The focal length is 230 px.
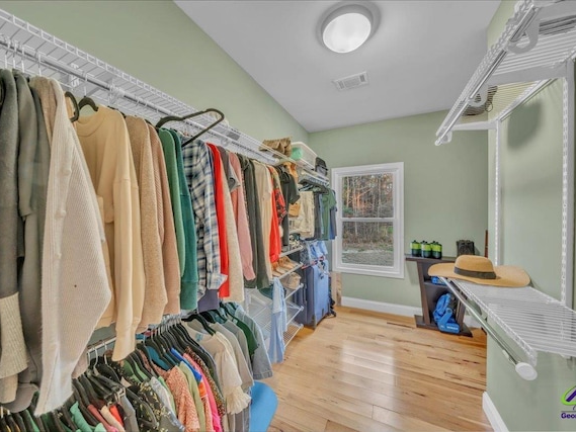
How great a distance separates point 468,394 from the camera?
67.9 inches

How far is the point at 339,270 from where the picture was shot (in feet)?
11.8

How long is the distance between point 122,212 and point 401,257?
3.34 metres

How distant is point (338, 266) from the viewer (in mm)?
3614

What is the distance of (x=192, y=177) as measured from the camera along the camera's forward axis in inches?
36.0

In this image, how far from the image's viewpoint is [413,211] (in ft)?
10.4

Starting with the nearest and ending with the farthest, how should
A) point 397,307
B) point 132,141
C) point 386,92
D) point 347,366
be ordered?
1. point 132,141
2. point 347,366
3. point 386,92
4. point 397,307

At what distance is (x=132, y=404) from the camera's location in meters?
0.79

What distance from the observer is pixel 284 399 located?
5.60ft

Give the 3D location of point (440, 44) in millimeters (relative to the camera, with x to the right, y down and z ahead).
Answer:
(1220, -1374, 1825)

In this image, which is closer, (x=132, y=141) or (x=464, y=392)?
(x=132, y=141)

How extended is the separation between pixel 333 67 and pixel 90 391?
2.60 meters

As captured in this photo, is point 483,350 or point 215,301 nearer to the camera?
point 215,301

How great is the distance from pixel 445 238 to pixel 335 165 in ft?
5.94

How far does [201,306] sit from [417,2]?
85.9 inches

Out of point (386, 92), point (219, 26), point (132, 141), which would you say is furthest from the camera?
point (386, 92)

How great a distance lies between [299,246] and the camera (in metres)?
2.43

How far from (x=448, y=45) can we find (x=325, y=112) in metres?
1.44

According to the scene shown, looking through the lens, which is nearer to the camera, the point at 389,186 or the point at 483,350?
the point at 483,350

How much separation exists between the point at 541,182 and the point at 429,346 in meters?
2.01

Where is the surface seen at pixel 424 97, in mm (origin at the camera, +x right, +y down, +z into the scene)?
(1576, -1366, 2638)

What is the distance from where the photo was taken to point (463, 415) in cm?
154

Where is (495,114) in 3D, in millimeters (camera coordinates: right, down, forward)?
(1288, -629, 1417)
